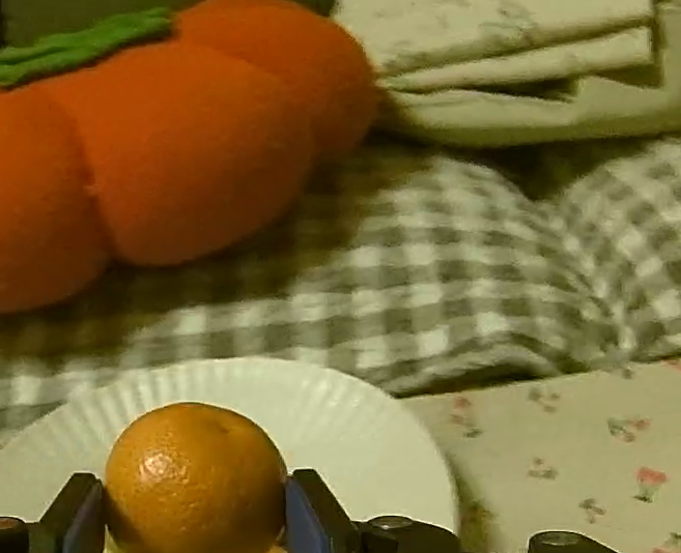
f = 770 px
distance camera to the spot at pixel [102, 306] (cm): 41.5
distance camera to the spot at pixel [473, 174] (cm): 52.1
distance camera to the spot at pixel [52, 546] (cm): 9.4
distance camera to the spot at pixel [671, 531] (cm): 28.4
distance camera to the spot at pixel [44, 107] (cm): 39.5
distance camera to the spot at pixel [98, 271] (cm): 39.0
